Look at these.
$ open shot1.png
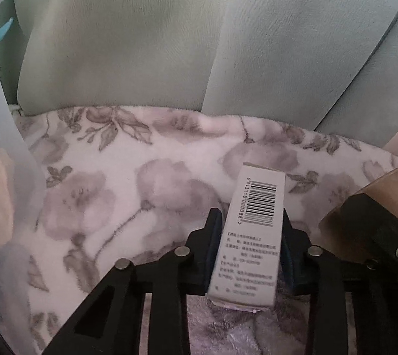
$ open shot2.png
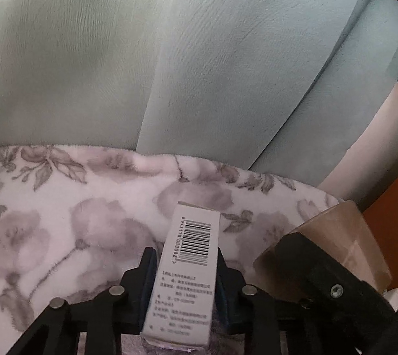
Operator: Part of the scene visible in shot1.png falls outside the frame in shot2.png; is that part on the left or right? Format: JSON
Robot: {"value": "left"}
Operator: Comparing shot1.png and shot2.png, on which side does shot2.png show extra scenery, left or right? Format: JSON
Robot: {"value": "right"}
